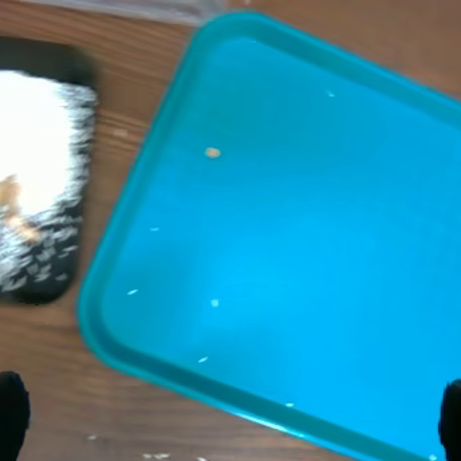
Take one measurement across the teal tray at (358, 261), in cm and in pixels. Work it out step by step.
Actual size ≈ 30.2 cm
Edges: (302, 438), (448, 98)
Size in the image = √((448 − 302)² + (438 − 98)²) = 370 px
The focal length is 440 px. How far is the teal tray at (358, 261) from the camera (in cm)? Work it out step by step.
Depth = focal length × actual size ÷ size in the image = 440 × 30.2 ÷ 370 = 35.9 cm
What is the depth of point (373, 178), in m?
0.366
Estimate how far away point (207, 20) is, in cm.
36.5
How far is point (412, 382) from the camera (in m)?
0.345
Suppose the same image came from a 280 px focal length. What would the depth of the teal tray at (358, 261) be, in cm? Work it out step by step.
Depth = focal length × actual size ÷ size in the image = 280 × 30.2 ÷ 370 = 22.9 cm
